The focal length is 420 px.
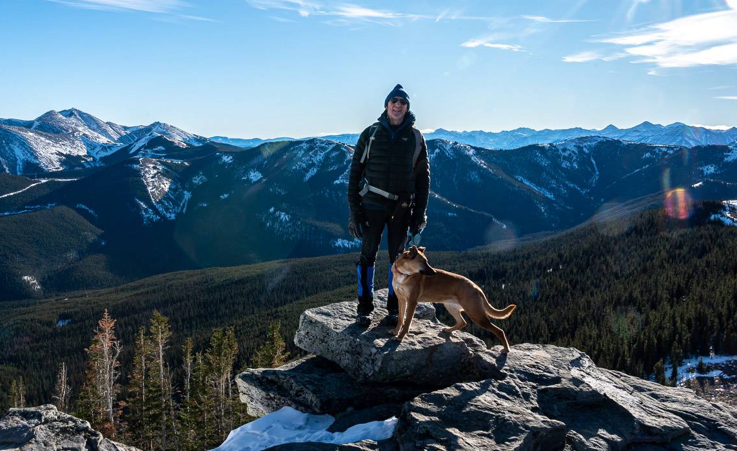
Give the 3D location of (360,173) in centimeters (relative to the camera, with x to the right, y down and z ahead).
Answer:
(-19, -136, 1100)

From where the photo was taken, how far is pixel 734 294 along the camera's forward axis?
58474 millimetres

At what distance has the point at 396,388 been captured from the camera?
10226mm

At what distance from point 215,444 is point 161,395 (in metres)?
7.86

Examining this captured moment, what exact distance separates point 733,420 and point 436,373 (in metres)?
6.90

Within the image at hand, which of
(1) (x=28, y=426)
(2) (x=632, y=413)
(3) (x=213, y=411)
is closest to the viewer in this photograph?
(1) (x=28, y=426)

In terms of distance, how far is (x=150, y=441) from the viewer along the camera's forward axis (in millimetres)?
42242

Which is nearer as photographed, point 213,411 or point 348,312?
point 348,312

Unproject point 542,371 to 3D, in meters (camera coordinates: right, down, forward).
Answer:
(4.18, 3.51, 10.04)

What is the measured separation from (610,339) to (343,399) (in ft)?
169

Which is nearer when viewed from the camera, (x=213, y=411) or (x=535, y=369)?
(x=535, y=369)

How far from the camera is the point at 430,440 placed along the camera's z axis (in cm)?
693

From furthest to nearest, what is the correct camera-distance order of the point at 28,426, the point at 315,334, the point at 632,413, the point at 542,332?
the point at 542,332 → the point at 315,334 → the point at 632,413 → the point at 28,426

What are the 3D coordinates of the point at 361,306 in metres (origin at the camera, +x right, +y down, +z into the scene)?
(-0.19, 2.26, 11.74)

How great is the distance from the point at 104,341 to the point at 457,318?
39.9 meters

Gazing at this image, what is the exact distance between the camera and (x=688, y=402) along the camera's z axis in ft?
34.1

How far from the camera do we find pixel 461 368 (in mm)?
10314

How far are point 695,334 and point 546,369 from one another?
1982 inches

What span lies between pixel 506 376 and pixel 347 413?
379 cm

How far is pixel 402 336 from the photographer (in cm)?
1035

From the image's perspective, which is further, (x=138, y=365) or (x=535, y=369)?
(x=138, y=365)

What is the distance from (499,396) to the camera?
860 cm

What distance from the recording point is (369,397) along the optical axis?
407 inches
